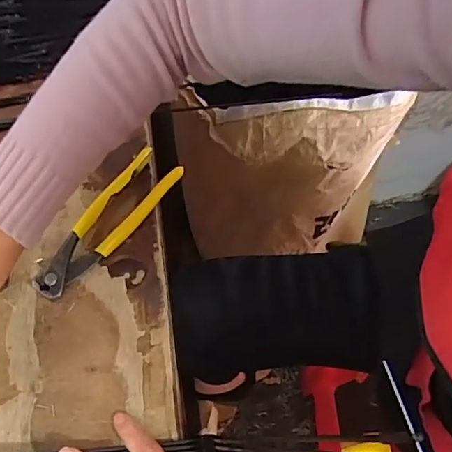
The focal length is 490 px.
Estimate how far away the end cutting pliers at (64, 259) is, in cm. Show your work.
Opposite edges: (151, 154), (34, 287)
True span parallel to the image plane ≈ 15.9 cm
Span in the image = √((151 - 34)² + (287 - 154)²) = 177 px
Distance = focal length · true span / span in the image = 490 · 15.9 / 177 = 44.0 cm
